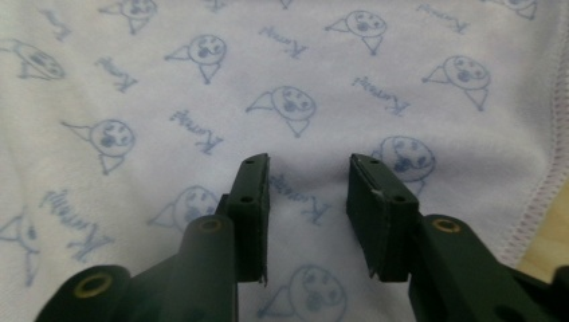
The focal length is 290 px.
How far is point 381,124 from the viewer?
0.422 feet

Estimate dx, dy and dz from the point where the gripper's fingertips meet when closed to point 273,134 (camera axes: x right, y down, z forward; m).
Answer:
(-0.014, -0.018, 0.020)

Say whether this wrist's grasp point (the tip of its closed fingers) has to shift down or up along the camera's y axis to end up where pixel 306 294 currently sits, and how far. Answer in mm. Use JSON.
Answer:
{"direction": "down", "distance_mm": 37}

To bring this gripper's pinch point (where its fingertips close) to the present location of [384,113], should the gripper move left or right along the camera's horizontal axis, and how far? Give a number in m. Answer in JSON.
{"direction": "right", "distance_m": 0.037}

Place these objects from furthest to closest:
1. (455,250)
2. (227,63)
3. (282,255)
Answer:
(227,63), (282,255), (455,250)

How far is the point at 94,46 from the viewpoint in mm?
158

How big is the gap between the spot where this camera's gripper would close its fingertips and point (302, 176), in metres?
0.007

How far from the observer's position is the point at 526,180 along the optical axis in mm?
109

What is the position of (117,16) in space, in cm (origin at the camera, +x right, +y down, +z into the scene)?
(-9.3, -8.1, 16.2)

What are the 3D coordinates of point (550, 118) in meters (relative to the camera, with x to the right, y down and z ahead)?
(0.115, -0.018, 0.125)

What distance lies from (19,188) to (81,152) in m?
0.026

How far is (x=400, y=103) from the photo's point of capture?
0.135m

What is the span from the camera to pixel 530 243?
9.5 cm

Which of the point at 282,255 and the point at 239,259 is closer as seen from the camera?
the point at 239,259

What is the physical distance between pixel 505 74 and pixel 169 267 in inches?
6.76

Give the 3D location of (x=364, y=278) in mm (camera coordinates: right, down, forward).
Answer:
(26, 39, 95)

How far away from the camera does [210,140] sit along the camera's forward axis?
13.4 centimetres

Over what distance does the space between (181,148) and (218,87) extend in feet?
0.117

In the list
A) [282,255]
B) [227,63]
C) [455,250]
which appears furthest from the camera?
[227,63]

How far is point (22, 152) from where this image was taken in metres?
0.121

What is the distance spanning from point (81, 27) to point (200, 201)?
0.426 feet

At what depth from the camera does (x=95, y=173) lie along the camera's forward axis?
0.410ft

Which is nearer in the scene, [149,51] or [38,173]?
[38,173]

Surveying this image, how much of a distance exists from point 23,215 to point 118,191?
0.036m

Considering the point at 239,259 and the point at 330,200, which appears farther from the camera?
the point at 330,200

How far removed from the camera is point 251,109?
0.463 ft

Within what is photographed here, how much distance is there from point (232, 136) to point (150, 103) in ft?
0.147
